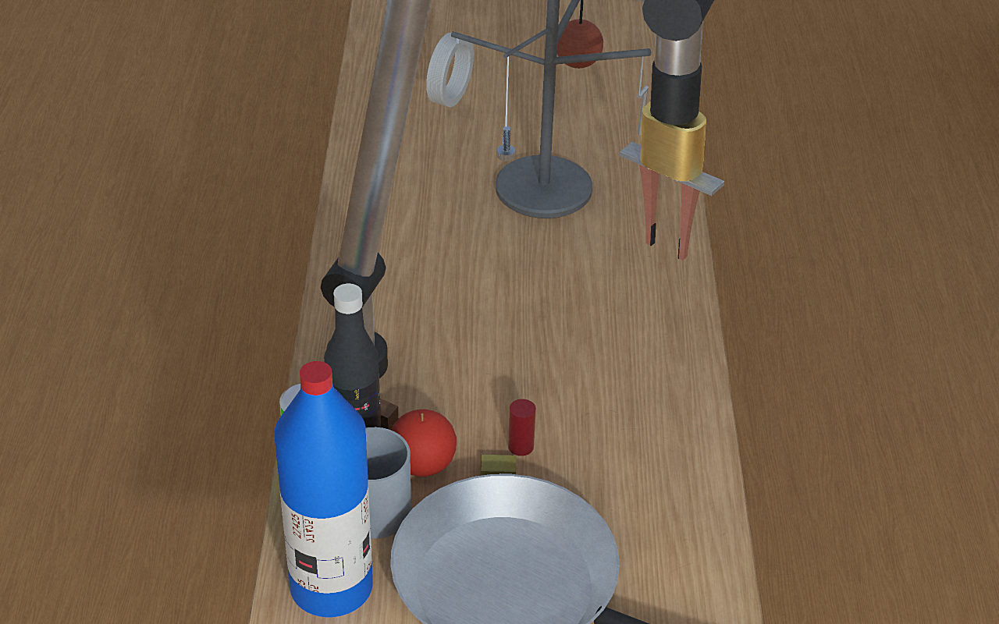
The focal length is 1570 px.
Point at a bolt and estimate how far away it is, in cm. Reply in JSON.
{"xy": [506, 149], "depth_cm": 200.9}
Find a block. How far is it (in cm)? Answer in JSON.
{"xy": [497, 464], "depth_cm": 179.4}
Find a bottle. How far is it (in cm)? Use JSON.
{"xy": [325, 497], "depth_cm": 152.1}
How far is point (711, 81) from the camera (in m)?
3.563
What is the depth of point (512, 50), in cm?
193.2
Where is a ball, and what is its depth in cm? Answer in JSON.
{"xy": [580, 41], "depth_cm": 212.2}
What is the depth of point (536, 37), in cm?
199.0
